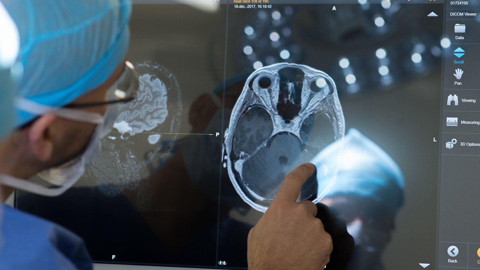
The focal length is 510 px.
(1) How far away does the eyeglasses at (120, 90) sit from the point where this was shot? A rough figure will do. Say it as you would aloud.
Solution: Sixty-seven centimetres
